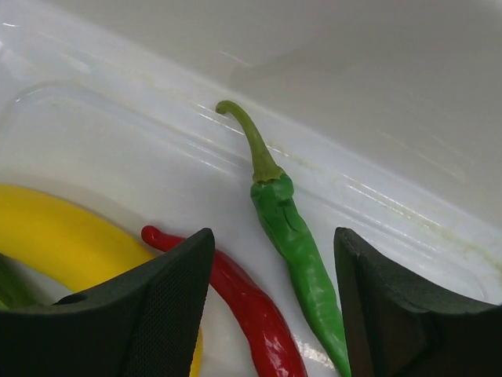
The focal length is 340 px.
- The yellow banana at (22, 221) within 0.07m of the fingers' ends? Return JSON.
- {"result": false}
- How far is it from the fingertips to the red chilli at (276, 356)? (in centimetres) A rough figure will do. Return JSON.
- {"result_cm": 7}
